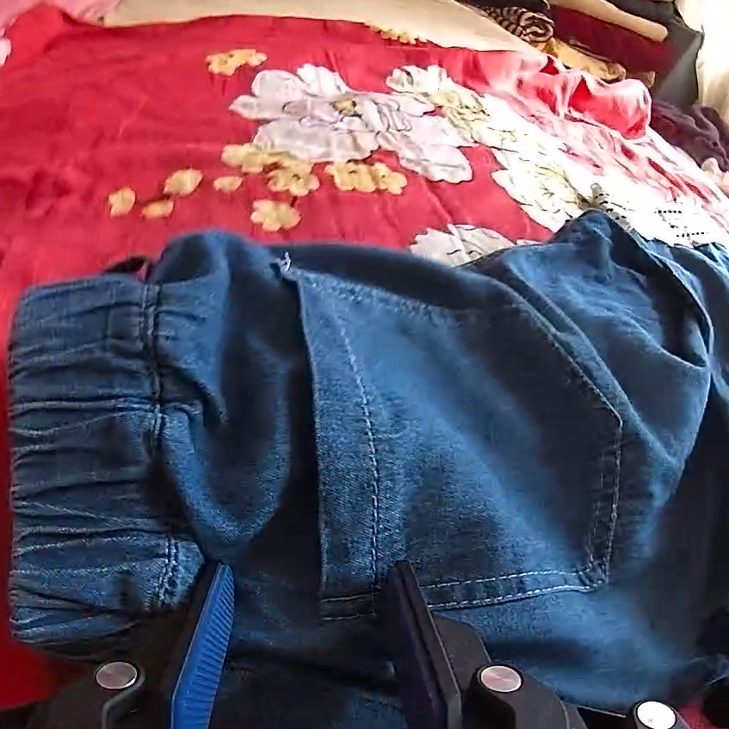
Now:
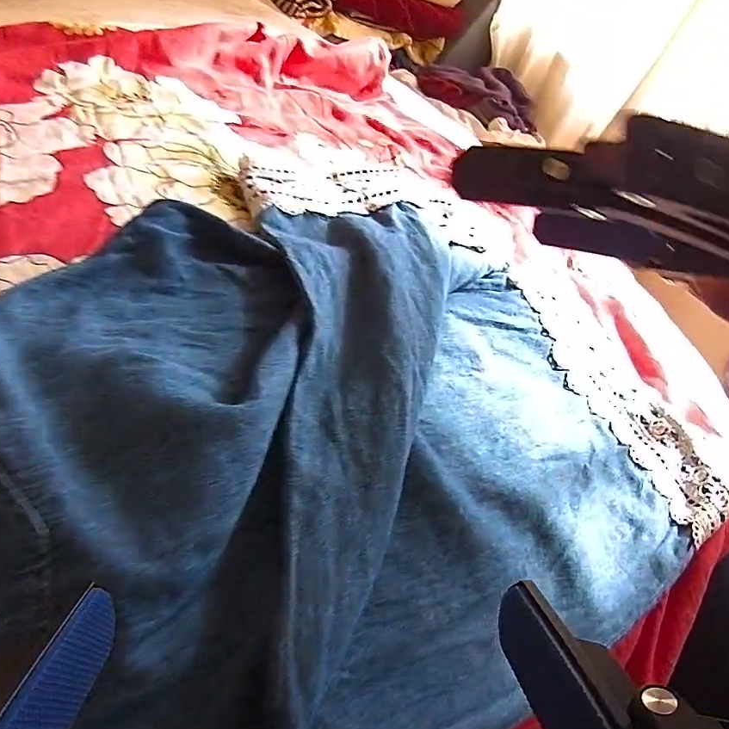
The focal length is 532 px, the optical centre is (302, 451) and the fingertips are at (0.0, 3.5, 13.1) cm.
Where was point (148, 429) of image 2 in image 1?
[653, 371]
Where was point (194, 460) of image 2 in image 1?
[683, 396]
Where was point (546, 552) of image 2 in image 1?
out of view
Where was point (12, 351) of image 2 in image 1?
[540, 297]
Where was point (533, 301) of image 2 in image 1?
out of view
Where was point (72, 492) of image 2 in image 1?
[627, 401]
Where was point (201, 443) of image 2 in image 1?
[685, 386]
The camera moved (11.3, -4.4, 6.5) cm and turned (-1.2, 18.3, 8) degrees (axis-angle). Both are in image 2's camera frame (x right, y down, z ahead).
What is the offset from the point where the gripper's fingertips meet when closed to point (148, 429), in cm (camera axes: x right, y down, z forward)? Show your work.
Same point in image 1: (653, 371)
Lens distortion: too large to triangulate
Depth ≈ 14.2 cm
Right of the camera = (x - centre x) × depth / focal length = (148 - 302) × 14.2 / 532 = -4.1 cm
Down from the camera = (y - centre y) × depth / focal length = (429 - 451) × 14.2 / 532 = -0.6 cm
From the fingertips = (right, down, depth) - fingertips = (-4.1, -0.6, 14.2) - (0.0, 3.5, 13.1) = (-4.1, -4.1, 1.1) cm
Between the fingers? no
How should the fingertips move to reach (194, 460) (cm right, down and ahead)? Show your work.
Same point in image 1: (683, 396)
Lens distortion: too large to triangulate
Depth ≈ 14.1 cm
Right of the camera = (x - centre x) × depth / focal length = (194 - 302) × 14.1 / 532 = -2.9 cm
Down from the camera = (y - centre y) × depth / focal length = (460 - 451) × 14.1 / 532 = 0.2 cm
From the fingertips = (right, down, depth) - fingertips = (-2.9, 0.2, 14.1) - (0.0, 3.5, 13.1) = (-2.9, -3.3, 1.0) cm
Between the fingers? no
